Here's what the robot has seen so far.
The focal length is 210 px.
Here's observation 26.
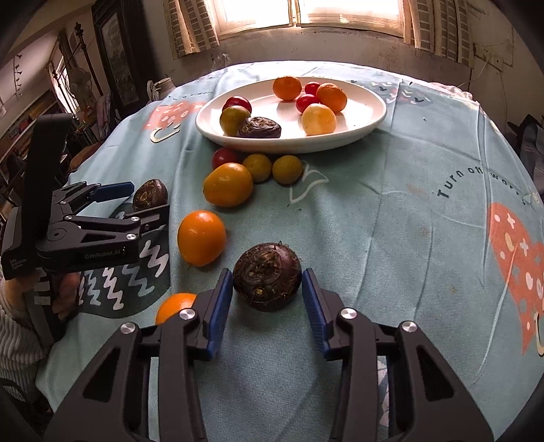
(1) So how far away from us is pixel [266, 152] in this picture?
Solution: 188 millimetres
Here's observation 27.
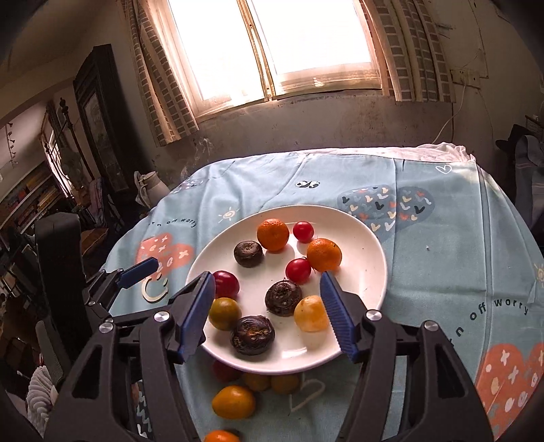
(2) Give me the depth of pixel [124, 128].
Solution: 1175 millimetres
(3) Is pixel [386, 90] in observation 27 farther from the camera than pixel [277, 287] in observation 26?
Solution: yes
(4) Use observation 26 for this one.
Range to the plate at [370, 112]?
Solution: 227 millimetres
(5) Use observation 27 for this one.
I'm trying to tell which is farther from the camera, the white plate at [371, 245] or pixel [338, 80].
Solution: pixel [338, 80]
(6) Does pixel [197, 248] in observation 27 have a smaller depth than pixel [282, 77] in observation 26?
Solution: no
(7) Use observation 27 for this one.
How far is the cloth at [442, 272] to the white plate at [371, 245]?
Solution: 104 millimetres
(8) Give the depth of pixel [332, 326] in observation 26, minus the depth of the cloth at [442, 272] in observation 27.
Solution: -111 millimetres
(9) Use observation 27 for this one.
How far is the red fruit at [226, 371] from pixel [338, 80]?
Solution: 1050 millimetres
